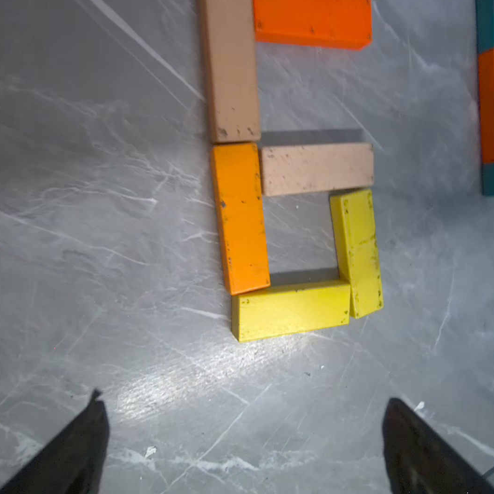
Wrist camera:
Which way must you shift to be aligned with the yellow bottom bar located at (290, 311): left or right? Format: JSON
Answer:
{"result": "right"}
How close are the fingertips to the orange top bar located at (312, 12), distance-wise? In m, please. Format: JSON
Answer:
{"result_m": 0.217}
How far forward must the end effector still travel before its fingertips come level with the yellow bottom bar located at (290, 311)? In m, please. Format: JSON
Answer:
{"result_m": 0.110}
